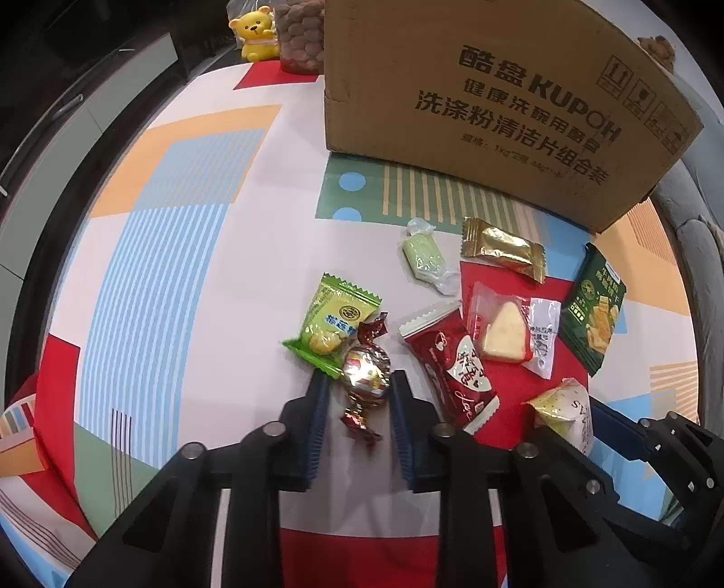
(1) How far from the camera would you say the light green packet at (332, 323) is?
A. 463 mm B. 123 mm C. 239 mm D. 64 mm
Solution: B
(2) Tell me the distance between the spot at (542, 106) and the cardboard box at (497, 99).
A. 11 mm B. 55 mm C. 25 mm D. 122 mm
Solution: C
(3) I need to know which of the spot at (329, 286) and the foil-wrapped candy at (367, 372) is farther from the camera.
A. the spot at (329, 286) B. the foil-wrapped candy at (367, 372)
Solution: A
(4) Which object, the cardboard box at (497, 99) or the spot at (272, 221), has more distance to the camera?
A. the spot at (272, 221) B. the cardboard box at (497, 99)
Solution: A
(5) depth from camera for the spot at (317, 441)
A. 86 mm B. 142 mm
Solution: A
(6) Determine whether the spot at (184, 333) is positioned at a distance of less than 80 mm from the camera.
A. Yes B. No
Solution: B
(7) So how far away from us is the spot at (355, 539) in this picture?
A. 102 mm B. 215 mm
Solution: A
